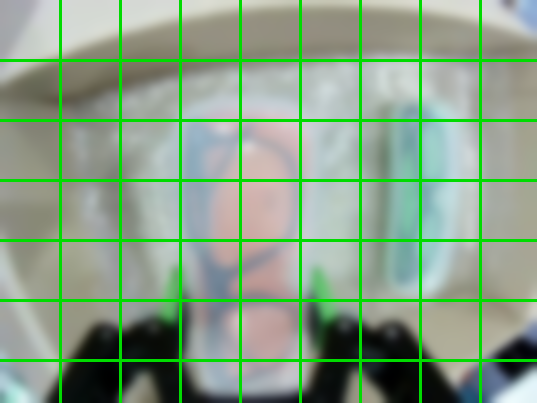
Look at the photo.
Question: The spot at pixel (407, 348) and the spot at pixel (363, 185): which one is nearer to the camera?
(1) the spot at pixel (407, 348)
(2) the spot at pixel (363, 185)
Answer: (1)

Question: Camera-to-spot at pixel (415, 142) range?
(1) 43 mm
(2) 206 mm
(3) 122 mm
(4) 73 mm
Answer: (2)

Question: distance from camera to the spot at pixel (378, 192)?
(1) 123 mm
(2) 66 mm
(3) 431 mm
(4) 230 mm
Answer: (4)

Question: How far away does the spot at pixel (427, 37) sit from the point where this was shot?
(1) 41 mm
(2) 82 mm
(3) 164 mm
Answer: (3)

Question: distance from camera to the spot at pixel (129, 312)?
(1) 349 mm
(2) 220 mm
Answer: (2)

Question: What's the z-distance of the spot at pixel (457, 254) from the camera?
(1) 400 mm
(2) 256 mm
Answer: (2)

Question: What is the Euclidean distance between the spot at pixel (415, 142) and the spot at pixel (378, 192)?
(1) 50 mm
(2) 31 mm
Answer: (1)

